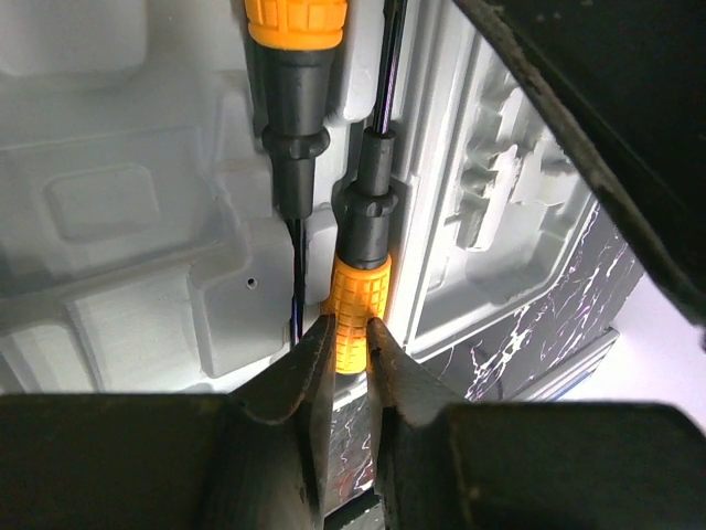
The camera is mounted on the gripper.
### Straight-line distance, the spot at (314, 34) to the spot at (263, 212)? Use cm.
Looks like 4.4 cm.

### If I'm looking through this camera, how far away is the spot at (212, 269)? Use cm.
The spot at (212, 269) sits about 10.9 cm away.

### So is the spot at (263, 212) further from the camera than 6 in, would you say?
no

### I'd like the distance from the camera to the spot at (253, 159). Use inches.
4.1 in or so.

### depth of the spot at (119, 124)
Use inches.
It's about 3.5 in away.

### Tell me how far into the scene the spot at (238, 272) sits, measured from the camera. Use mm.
113 mm from the camera.

